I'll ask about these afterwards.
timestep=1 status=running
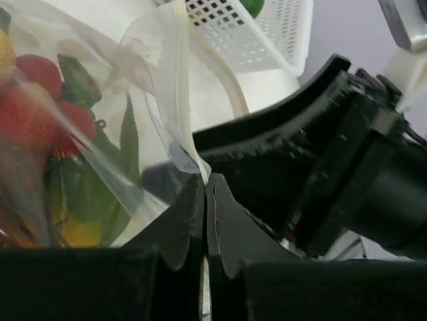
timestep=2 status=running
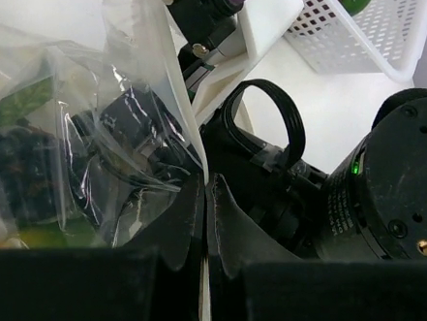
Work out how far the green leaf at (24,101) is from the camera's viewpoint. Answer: Depth: 0.248 m.
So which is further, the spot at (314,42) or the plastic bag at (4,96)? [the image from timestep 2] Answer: The spot at (314,42), I'd say.
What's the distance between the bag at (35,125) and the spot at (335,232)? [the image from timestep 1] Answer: Best guess: 0.151 m.
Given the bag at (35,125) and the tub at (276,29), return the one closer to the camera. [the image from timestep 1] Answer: The bag sits closer.
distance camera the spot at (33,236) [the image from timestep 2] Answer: It's 0.239 m away.
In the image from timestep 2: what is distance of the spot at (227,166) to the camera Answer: 0.176 m or so.
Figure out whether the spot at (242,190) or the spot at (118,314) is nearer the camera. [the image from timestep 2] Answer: The closer one is the spot at (118,314).
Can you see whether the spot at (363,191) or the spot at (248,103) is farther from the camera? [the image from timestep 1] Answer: It's the spot at (248,103).
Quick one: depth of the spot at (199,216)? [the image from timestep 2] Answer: Looks like 0.101 m.
